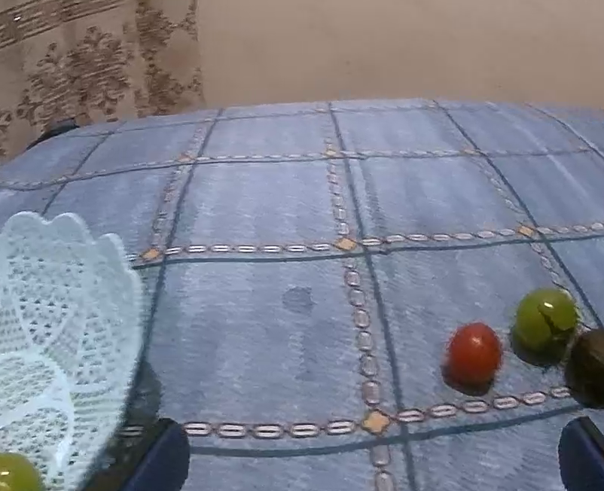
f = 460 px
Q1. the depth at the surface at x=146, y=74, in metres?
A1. 1.026 metres

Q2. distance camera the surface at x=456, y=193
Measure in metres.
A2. 0.341 metres

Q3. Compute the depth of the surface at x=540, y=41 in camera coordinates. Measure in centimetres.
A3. 101.1 centimetres

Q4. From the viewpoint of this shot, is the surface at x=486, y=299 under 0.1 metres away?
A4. No

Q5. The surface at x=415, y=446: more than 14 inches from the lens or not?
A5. No

